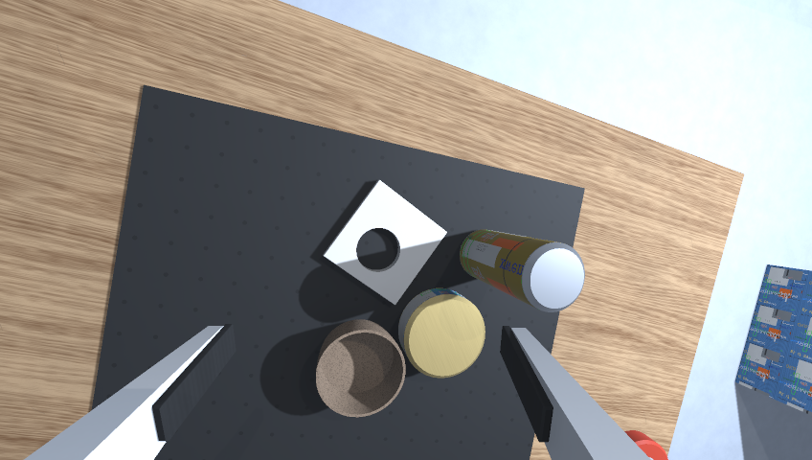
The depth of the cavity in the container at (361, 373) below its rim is 0.035m.
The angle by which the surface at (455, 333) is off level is 0°.
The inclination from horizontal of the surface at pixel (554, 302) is 0°.
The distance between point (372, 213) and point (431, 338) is 0.135m.
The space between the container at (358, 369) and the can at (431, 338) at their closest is 0.004m.
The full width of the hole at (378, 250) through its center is 0.044m.
